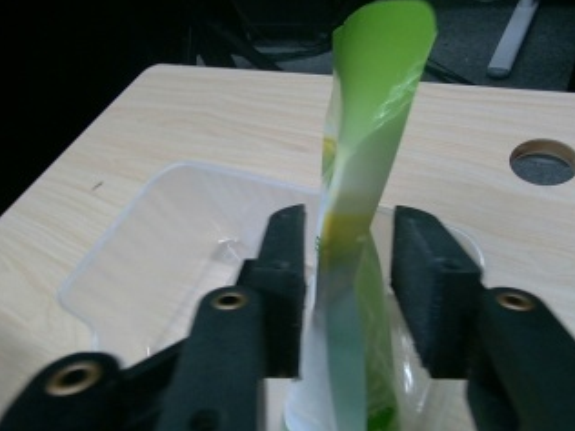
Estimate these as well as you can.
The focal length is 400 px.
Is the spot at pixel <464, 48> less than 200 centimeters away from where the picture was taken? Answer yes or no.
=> yes
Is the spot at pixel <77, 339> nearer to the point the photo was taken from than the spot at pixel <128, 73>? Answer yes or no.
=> yes
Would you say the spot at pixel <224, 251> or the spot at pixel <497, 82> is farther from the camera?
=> spot at pixel <497, 82>
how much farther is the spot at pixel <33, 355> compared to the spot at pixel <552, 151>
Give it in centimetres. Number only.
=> 4.8
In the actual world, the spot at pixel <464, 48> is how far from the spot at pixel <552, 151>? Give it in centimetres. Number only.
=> 121.8
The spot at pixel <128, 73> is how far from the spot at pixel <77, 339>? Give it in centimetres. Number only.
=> 110.0
